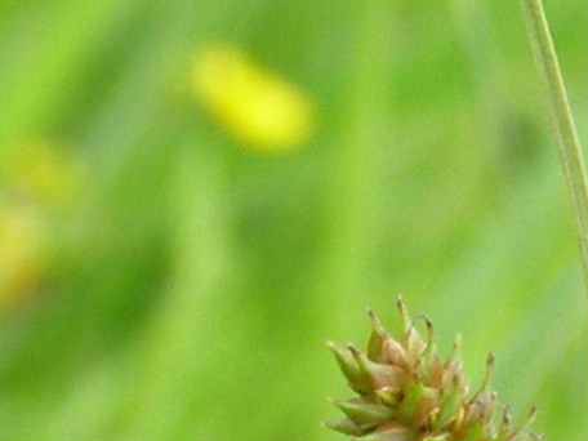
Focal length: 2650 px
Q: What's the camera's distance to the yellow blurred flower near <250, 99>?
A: 30.6 centimeters.
